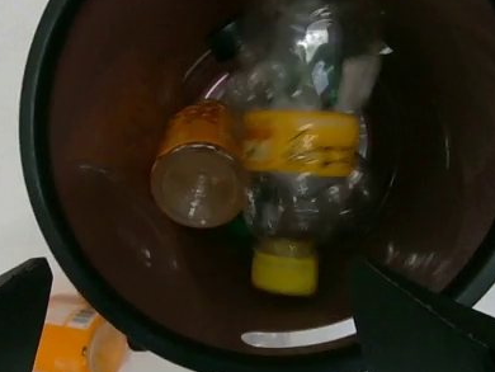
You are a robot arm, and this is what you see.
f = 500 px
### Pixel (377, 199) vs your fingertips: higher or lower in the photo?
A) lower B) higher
B

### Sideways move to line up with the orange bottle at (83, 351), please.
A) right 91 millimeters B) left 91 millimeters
B

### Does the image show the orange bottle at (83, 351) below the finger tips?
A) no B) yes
B

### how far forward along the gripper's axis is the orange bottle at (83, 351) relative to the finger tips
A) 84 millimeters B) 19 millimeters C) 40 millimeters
A

